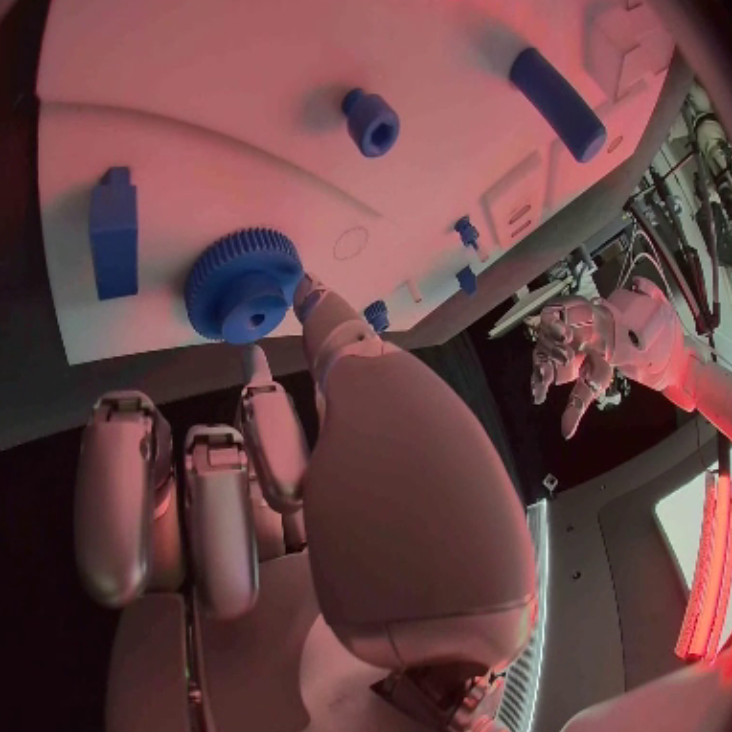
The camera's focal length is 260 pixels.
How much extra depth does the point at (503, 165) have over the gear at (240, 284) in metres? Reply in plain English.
The point at (503, 165) is 0.042m farther back.
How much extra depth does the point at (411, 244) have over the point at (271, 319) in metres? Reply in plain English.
The point at (411, 244) is 0.058m farther back.
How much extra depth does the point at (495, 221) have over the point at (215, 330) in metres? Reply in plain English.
The point at (495, 221) is 0.077m farther back.
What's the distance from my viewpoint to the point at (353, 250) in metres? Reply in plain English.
Maybe 0.154m.
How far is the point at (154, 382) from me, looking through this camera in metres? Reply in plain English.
Looks like 0.147m.
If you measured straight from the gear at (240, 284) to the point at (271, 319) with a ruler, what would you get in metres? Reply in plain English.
The distance is about 0.025m.
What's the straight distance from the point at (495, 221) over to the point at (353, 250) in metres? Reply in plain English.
About 0.129m.
